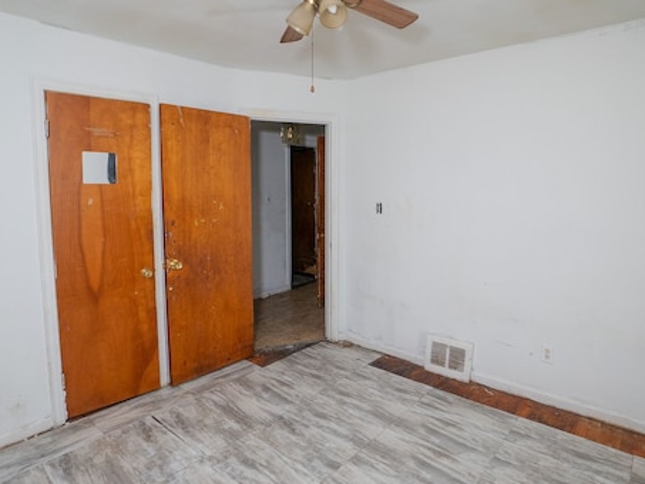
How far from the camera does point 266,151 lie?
5068 mm

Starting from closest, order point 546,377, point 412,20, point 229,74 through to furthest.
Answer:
point 412,20 → point 546,377 → point 229,74

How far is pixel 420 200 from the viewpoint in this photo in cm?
315

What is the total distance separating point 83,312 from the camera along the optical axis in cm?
255

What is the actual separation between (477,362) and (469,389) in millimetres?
213

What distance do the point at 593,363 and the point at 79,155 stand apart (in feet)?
11.6

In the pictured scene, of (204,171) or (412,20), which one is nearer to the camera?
(412,20)

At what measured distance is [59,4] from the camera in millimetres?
2030

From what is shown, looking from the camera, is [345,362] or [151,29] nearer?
[151,29]

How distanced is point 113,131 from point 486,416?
10.1 feet

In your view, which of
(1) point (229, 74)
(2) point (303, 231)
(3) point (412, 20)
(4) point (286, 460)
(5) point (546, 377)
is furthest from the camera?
(2) point (303, 231)

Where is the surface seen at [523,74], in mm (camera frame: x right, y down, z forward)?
(1379, -1150, 2509)

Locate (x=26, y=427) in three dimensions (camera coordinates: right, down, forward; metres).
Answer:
(-1.76, 1.10, 2.43)

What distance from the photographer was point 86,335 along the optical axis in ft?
8.47

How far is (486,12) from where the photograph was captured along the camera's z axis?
79.5 inches

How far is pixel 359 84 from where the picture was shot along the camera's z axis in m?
3.41

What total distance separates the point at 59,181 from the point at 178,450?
1750 mm

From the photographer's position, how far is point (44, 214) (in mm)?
2356

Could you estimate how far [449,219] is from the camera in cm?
301

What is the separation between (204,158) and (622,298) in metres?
2.99

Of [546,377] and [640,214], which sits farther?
[546,377]

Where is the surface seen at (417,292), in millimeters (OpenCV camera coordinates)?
(820, 423, 3269)

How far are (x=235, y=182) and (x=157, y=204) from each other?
63 centimetres
